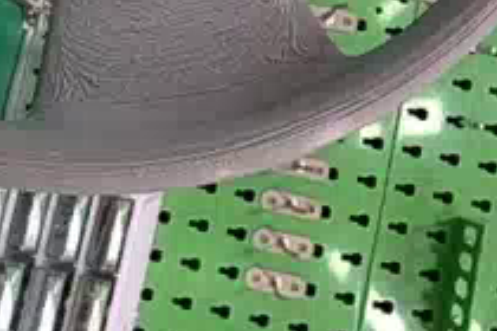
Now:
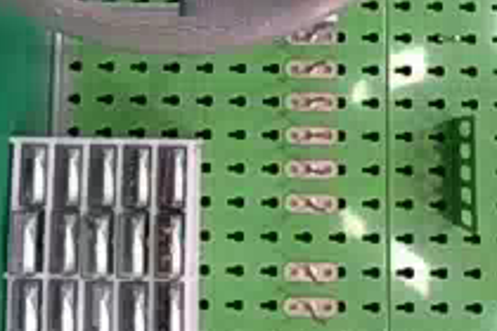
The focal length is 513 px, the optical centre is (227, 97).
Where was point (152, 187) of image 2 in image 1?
[84, 239]
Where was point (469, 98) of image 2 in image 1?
[482, 197]
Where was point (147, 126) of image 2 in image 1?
hidden
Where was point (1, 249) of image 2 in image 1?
out of view
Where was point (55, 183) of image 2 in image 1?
out of view
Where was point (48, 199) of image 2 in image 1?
out of view
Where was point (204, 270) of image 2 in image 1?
out of view
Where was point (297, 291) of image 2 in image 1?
out of view
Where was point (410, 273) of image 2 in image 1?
out of view
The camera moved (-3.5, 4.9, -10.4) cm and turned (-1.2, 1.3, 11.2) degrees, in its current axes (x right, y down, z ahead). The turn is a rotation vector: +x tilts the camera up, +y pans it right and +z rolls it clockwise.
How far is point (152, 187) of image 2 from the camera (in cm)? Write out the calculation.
Same point in image 1: (84, 239)
Lens distortion: small
Without the rotation = (84, 239) rotated by (1.2, -1.3, -11.2) degrees = (102, 255)
Shift in y = 255 − 187 = 68 px
Pixels from centre = 255 − 97 = 158 px
Depth = (focal length × move down − pixels from centre × move ahead) ÷ shift = (513 × 4.9 − 158 × (-10.4)) ÷ 68 = (2513.7 − (-1643.2)) ÷ 68 = 4156.9 ÷ 68 = 61.1 cm
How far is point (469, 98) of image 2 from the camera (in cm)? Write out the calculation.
Same point in image 1: (482, 197)
Lens distortion: small
Without the rotation = (482, 197) rotated by (1.2, -1.3, -11.2) degrees = (480, 135)
Shift in y = 135 − 98 = 37 px
Pixels from centre = 135 − 97 = 38 px
Depth = (focal length × move down − pixels from centre × move ahead) ÷ shift = (513 × 4.9 − 38 × (-10.4)) ÷ 37 = (2513.7 − (-395.2)) ÷ 37 = 2908.9 ÷ 37 = 78.6 cm
